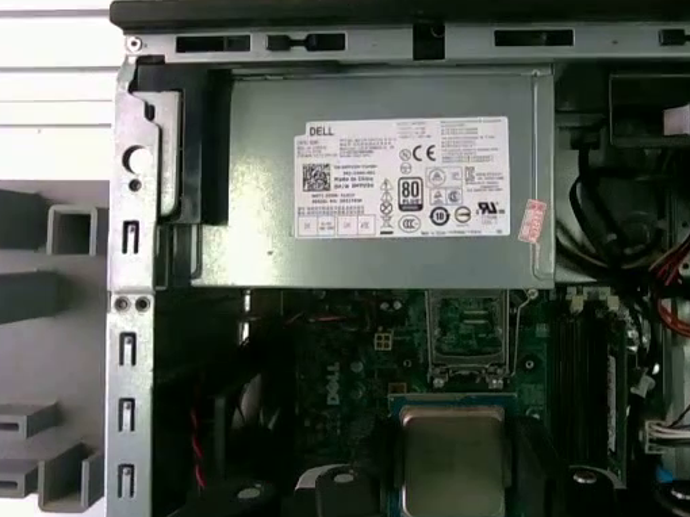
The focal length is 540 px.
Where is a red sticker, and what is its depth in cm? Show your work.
Position in the image: (533, 219)
Endpoints: (528, 241), (538, 200)
Apparent span = √((538 - 528)² + (241 - 200)²) = 42 px
Actual span ≈ 1.5 cm
Depth = focal length × actual span / apparent span = 540 × 1.5 / 42 = 19.3 cm
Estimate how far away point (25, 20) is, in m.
0.368
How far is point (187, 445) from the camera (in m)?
0.194
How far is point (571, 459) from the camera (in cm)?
32.4
